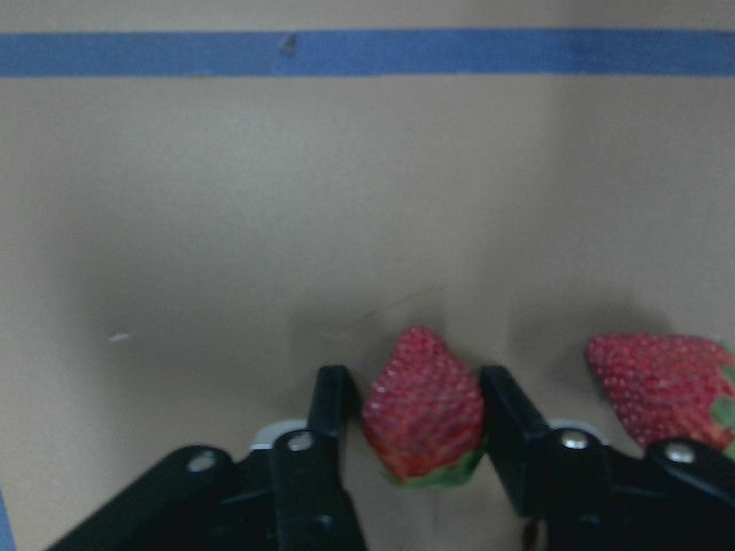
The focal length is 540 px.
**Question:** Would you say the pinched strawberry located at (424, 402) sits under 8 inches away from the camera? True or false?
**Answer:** true

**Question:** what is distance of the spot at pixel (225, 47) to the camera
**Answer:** 4.9 inches

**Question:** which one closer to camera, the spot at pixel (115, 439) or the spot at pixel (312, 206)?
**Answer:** the spot at pixel (312, 206)

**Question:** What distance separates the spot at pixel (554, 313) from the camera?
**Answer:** 5.6 inches

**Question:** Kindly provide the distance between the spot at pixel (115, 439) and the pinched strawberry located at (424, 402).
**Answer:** 3.8 inches

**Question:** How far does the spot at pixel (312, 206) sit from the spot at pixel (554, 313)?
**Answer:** 2.7 inches

